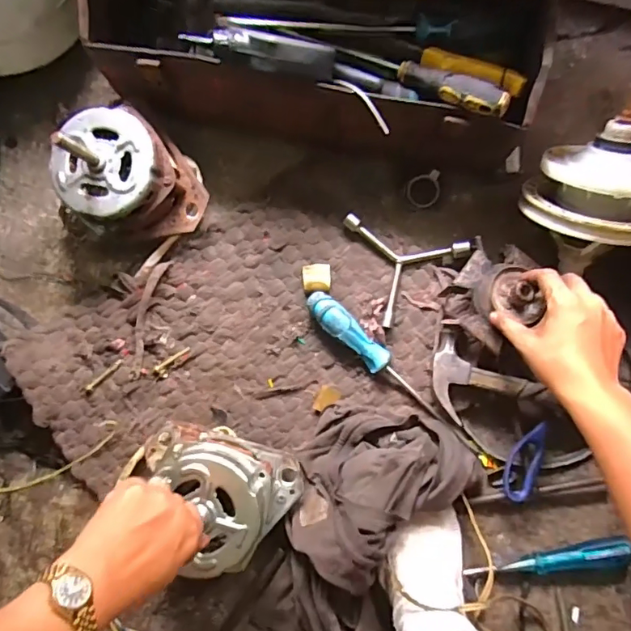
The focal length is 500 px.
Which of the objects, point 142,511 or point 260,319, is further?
point 260,319

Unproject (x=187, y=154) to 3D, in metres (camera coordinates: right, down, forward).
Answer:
(-0.148, -0.186, 0.573)

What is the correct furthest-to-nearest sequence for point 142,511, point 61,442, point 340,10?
point 61,442
point 340,10
point 142,511

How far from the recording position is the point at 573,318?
43.7 cm

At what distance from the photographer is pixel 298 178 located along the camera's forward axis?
23.82 inches

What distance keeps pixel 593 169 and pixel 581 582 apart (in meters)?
0.44

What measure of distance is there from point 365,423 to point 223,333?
0.19 m

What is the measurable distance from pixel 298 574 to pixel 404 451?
17.1 cm

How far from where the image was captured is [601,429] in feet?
1.28

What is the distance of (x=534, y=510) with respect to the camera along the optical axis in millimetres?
547

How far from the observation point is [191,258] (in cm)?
58.0

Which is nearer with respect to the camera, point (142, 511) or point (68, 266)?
point (142, 511)

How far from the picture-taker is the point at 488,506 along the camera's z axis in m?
0.56

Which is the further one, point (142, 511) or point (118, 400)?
point (118, 400)

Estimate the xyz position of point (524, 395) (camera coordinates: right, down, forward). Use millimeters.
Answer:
(221, 84, 524)

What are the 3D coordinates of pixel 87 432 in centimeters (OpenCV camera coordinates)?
(-26.2, 13.5, 57.1)

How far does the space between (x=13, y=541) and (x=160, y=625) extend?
0.20 metres

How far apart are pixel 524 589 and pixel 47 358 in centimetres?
58.9

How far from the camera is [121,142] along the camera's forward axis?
493 mm

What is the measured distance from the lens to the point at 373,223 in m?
0.58

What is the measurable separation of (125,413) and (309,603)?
28.8cm

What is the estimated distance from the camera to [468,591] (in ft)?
1.76

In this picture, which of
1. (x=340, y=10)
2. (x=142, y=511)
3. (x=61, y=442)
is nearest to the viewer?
(x=142, y=511)
